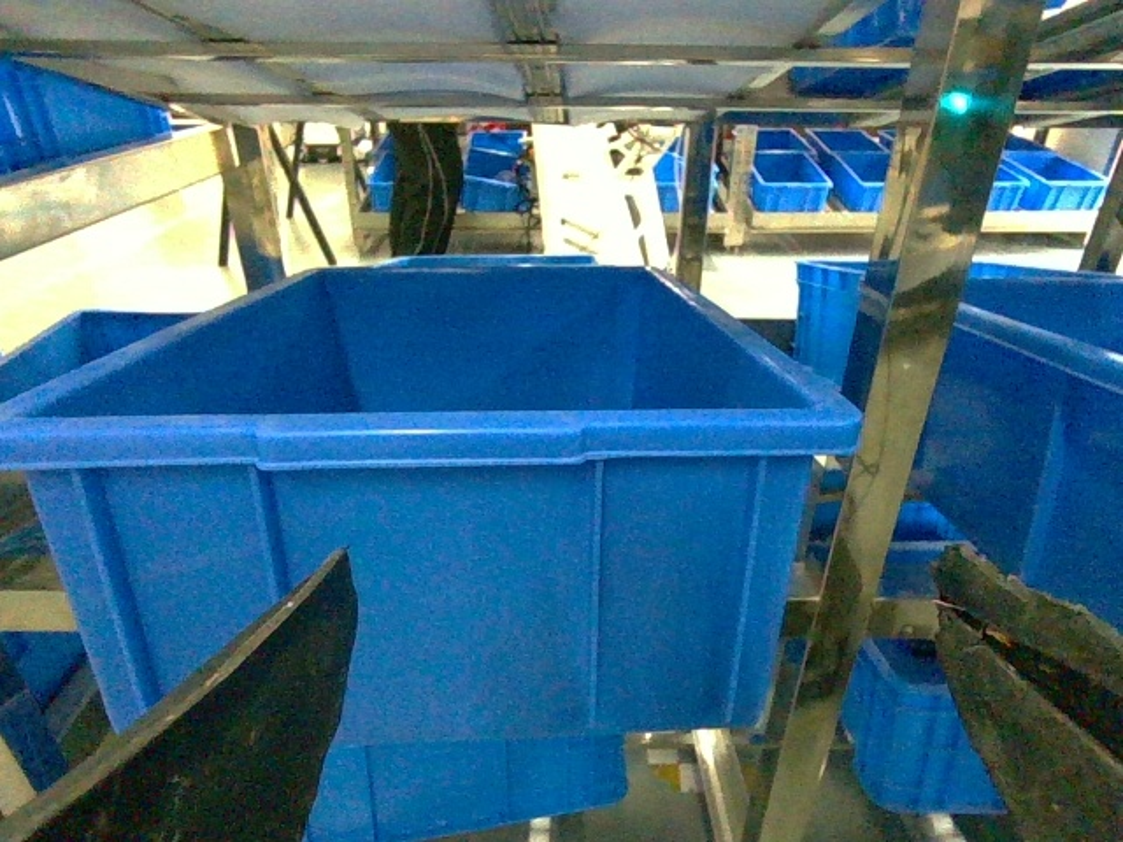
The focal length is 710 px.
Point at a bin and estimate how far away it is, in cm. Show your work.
Location: (555, 456)
Edge pixels: (39, 510), (801, 502)
Size in the image = √((801 - 39)² + (510 - 502)²) = 762 px
Physical size ≈ 30.1 cm
Distance from the camera = focal length · physical size / size in the image = 710 · 30.1 / 762 = 28.0 cm
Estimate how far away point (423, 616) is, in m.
0.302
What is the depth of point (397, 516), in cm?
28.0
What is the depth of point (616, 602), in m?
0.309
